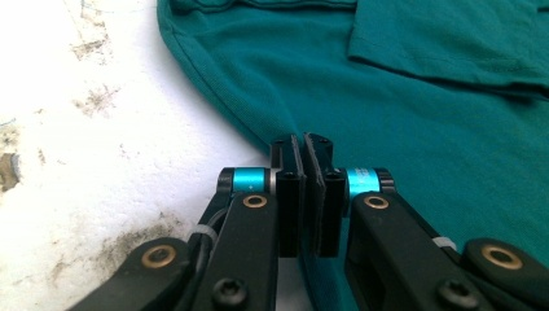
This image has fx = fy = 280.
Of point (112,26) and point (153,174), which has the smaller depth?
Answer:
I'd say point (153,174).
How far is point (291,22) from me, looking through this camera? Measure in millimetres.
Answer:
Roughly 154 mm.
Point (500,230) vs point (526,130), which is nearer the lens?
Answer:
Point (500,230) is nearer the lens.
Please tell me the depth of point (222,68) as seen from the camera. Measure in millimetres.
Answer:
Its depth is about 128 mm.
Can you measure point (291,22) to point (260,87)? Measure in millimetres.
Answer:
My estimate is 57 mm.
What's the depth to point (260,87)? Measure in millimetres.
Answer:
About 120 mm from the camera.
